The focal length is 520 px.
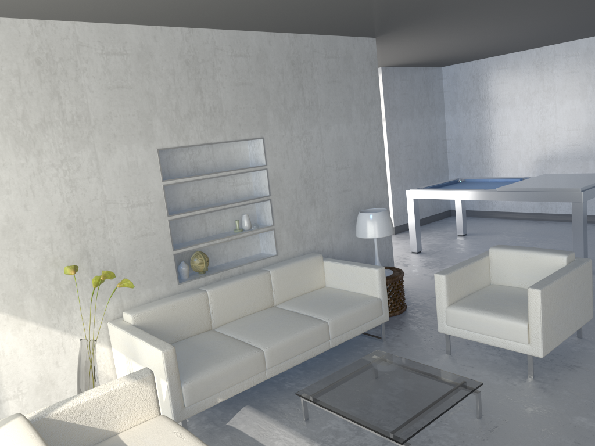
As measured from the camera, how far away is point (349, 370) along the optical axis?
3195mm

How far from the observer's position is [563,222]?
744cm

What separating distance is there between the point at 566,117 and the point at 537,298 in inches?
200

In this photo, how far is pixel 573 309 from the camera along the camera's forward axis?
340 centimetres

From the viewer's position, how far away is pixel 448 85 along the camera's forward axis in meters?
8.46

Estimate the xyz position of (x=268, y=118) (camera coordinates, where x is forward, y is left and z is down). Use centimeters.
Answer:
(420, 23, -85)

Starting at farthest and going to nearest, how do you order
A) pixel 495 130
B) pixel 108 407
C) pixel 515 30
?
pixel 495 130 > pixel 515 30 > pixel 108 407

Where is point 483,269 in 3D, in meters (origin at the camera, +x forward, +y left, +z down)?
(3.91, -1.41, 0.35)

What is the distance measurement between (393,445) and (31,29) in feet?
10.2

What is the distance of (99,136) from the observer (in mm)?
3324

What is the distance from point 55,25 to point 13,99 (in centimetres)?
52

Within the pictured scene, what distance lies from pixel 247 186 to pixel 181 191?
615mm

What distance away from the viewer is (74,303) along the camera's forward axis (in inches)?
129

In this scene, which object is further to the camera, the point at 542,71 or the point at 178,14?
the point at 542,71

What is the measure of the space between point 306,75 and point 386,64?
3234 millimetres

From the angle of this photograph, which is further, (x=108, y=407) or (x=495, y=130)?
(x=495, y=130)

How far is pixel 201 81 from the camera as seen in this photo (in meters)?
3.78

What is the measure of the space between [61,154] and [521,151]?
669 cm

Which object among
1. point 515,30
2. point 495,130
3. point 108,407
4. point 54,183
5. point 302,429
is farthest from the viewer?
point 495,130

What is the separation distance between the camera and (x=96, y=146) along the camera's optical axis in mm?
3315

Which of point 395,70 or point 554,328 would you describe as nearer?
point 554,328

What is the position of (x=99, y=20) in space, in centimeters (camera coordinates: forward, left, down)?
(321, 124, -127)

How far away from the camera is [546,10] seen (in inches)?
180
